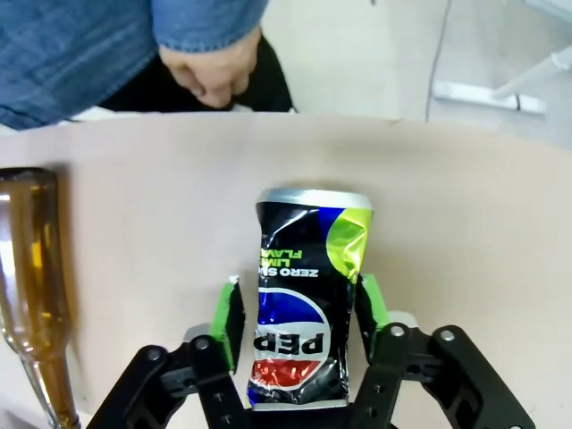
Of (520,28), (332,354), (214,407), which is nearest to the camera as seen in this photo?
(214,407)

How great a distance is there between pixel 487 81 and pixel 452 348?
111.7cm

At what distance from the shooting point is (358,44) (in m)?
0.943

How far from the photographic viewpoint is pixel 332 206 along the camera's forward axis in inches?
4.73

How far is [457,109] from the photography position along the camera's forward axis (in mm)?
900

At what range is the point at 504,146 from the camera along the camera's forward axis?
13.3cm

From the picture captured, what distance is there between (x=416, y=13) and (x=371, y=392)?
1.206m

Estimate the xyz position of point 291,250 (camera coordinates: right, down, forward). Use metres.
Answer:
(0.005, 0.010, 0.120)

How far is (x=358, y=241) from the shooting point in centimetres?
12.1

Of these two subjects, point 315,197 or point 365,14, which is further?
point 365,14

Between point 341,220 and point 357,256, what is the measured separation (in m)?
0.015

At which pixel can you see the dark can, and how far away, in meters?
[307,299], 0.120 meters

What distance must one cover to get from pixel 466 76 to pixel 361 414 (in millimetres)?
1127

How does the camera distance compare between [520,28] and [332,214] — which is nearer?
[332,214]

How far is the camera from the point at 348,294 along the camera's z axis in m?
0.121

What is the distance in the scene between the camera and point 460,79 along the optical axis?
87.5cm

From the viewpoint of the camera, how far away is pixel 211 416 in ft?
0.239

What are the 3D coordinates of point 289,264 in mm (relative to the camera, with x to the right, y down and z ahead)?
(4, 15, 120)
